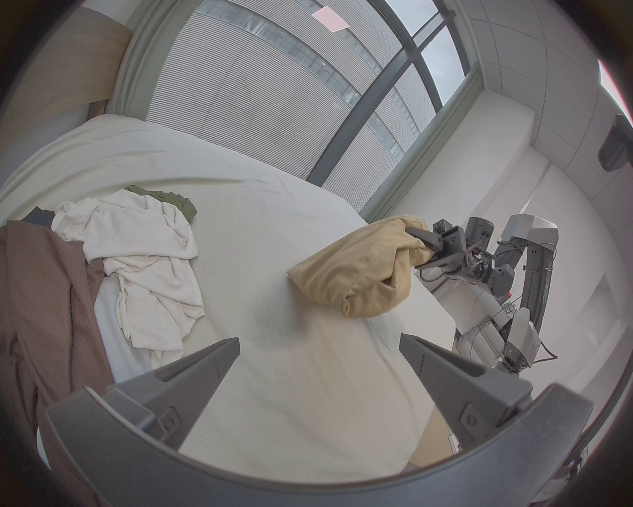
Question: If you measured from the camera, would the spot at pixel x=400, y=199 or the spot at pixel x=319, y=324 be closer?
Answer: The spot at pixel x=319, y=324

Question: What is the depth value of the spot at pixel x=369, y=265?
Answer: 20 cm

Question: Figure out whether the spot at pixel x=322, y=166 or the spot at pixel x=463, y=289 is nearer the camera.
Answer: The spot at pixel x=322, y=166

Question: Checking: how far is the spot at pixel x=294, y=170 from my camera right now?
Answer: 135 cm

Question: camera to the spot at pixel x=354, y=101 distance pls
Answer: 110 cm

